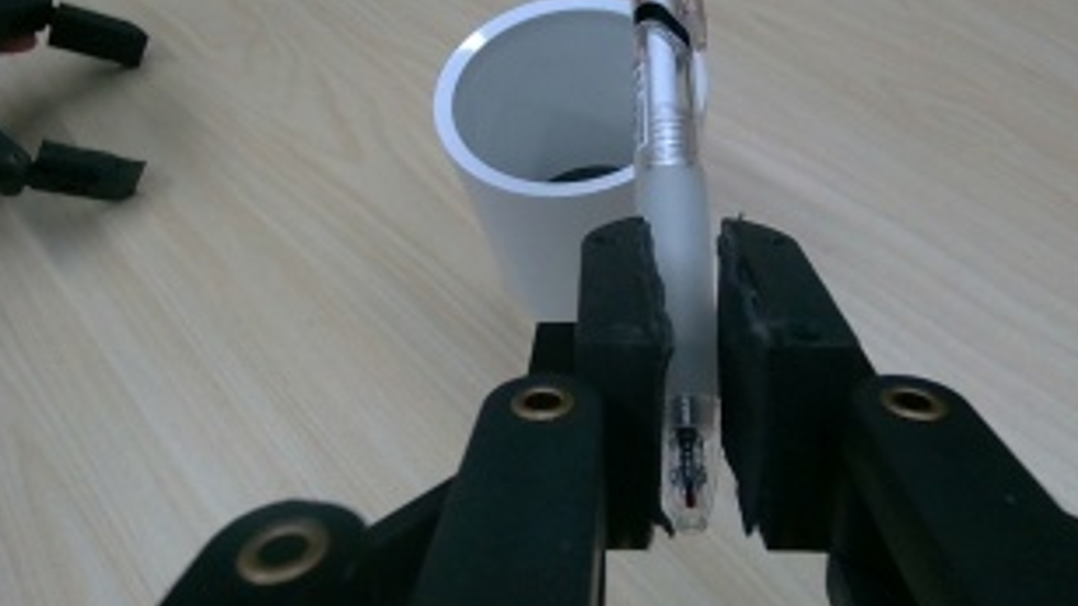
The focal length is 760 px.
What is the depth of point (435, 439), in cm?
27.6
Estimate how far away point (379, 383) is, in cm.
29.1
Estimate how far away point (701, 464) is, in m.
0.091
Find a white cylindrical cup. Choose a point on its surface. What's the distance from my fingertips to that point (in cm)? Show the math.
Where the fingertips would meet: pixel (674, 275), depth ≈ 11.2 cm
White cylindrical cup: pixel (537, 99), depth ≈ 28.5 cm
Forward = object depth - fingertip depth = 28.5 - 11.2 = 17.3 cm
Right of the fingertips ≈ -3.8 cm
Down from the fingertips ≈ -5.5 cm
Straight-line distance = √(forward² + right² + down²) = √(17.3² + (-3.8)² + (-5.5)²) = 18.5 cm
